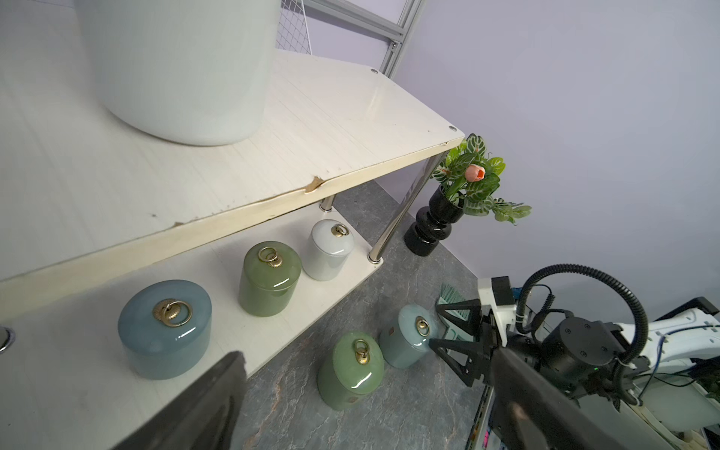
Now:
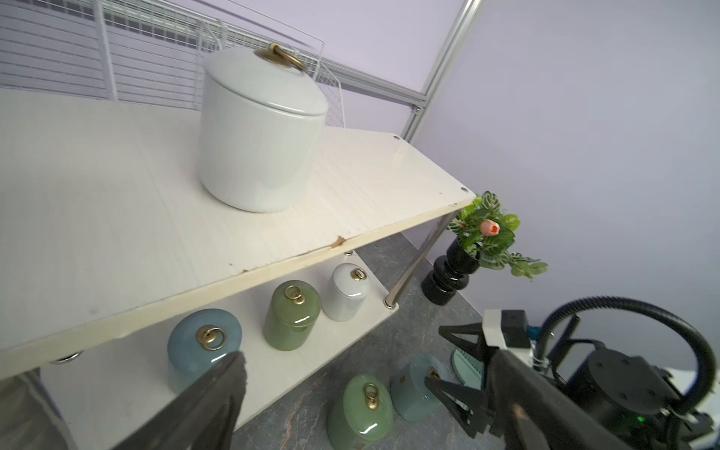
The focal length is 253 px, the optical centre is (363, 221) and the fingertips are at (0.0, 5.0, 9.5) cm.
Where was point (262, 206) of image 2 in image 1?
[203, 137]
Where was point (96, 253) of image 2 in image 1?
out of view
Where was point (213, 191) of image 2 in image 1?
[123, 116]
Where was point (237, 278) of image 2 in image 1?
[167, 234]
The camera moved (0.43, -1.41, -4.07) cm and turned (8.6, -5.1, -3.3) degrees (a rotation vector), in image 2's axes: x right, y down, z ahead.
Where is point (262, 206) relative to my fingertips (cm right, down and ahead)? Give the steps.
Same point in image 1: (203, 137)
Lens distortion: small
Corrected for the turn = (203, 137) rotated by (-8.6, 5.1, 3.3) degrees = (242, 173)
Shift in y = 173 - 206 = -33 px
Pixels from centre = 173 - 221 = -48 px
Depth = (focal length * move down - pixels from centre * move ahead) / shift = (253 * (-1.41) - (-48) * (-4.07)) / (-33) = (-356.73 - 195.36) / (-33) = -552.09 / (-33) = 16.7 cm
Right of the camera = (x - centre x) * depth / focal length = (262 - 363) * 16.7 / 253 = -6.7 cm
Down from the camera = (y - centre y) * depth / focal length = (206 - 221) * 16.7 / 253 = -1.0 cm
Offset = (right, down, depth) - fingertips = (-6.7, -1.0, 16.7) - (0.0, 5.0, 9.5) = (-6.7, -6.0, 7.2) cm
Between the fingers? no
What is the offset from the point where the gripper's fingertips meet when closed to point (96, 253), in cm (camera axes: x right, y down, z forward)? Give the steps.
Same point in image 1: out of view, so can't triangulate
Depth ≈ 11.8 cm
Right of the camera = (x - centre x) * depth / focal length = (96 - 363) * 11.8 / 253 = -12.5 cm
Down from the camera = (y - centre y) * depth / focal length = (253 - 221) * 11.8 / 253 = 1.5 cm
Offset = (right, down, depth) - fingertips = (-12.5, 1.5, 11.8) - (0.0, 5.0, 9.5) = (-12.5, -3.5, 2.3) cm
Between the fingers? no
